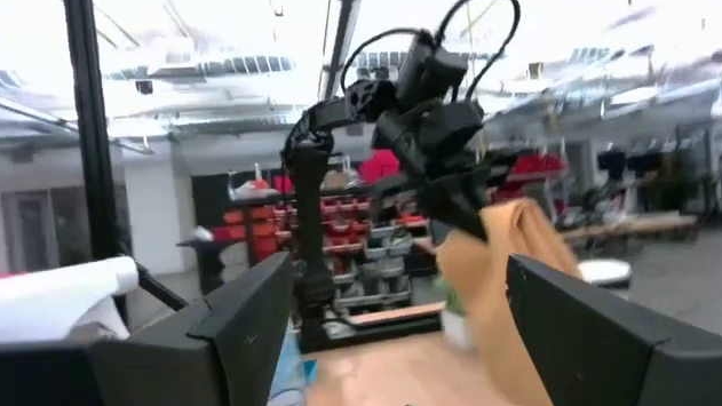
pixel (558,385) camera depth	0.08 m
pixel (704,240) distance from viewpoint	4.91 m
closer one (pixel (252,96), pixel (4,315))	pixel (4,315)
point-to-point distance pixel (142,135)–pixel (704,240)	7.69 m
